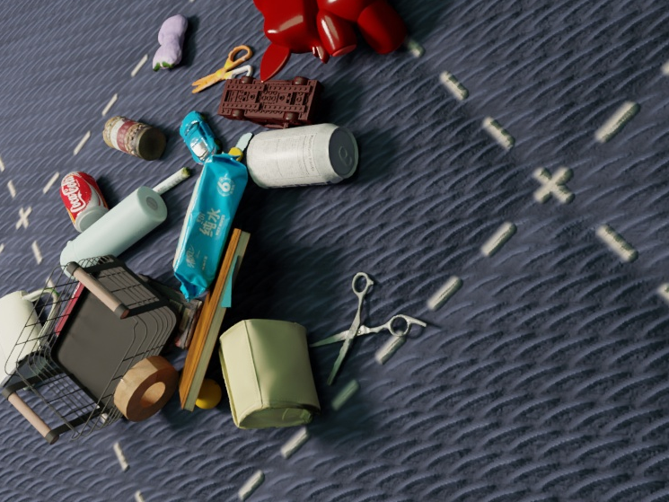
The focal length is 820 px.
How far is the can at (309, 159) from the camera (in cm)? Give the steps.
Edges: (245, 163), (358, 149)
True size across the line of sight ≈ 15.0 cm
Size in the image = √((358 − 245)² + (163 − 149)²) = 114 px
Depth = focal length × true size ÷ size in the image = 820 × 15.0 ÷ 114 = 107.9 cm
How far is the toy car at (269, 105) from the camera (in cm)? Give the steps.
Edges: (219, 103), (320, 102)
True size across the line of sight ≈ 14.0 cm
Size in the image = √((320 − 219)² + (103 − 102)²) = 101 px
Depth = focal length × true size ÷ size in the image = 820 × 14.0 ÷ 101 = 113.7 cm
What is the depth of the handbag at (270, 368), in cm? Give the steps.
Edges: (268, 319), (268, 428)
True size across the line of sight ≈ 13.2 cm
Size in the image = 428 − 319 = 109 px
Depth = focal length × true size ÷ size in the image = 820 × 13.2 ÷ 109 = 99.3 cm
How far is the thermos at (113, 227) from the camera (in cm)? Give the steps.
Edges: (64, 268), (159, 194)
True size across the line of sight ≈ 19.3 cm
Size in the image = √((159 − 64)² + (268 − 194)²) = 120 px
Depth = focal length × true size ÷ size in the image = 820 × 19.3 ÷ 120 = 131.9 cm
